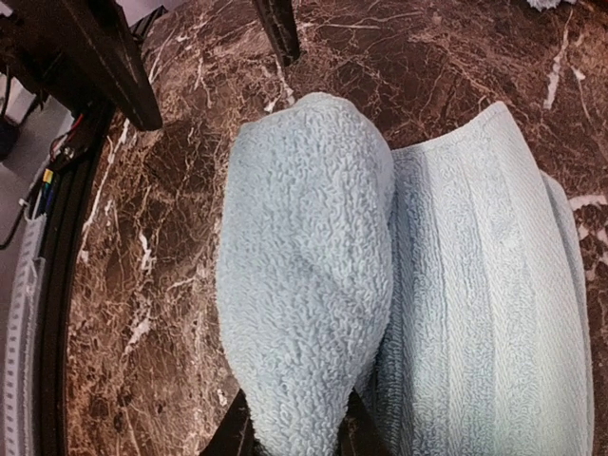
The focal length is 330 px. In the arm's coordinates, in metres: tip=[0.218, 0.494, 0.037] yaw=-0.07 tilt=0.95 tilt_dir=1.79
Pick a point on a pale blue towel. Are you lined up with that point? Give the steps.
Pale blue towel: at (304, 267)
Going straight down, the gripper lands at: (322, 389)
Gap right in the picture: about 0.014 m (as if seen from straight overhead; perspective puts the point's pixel left of the landing spot)
Gap up in the picture: about 0.032 m
Picture right, in the arm's axes = (cos(yaw), sin(yaw)) = (cos(-0.07), sin(-0.07)) = (0.998, -0.070)
Picture up, in the arm's axes = (-sin(yaw), cos(yaw)) = (0.070, 0.998)
Move = gap right * picture right + gap up * picture up = 0.014 * (0.998, -0.070) + 0.032 * (0.070, 0.998) = (0.016, 0.031) m
New position = tip + move = (0.218, 0.494) + (0.016, 0.031) = (0.234, 0.525) m
Length of the move = sqrt(0.016^2 + 0.031^2) = 0.035 m
Lined up (within 0.02 m)? 0.035 >= 0.02, so no
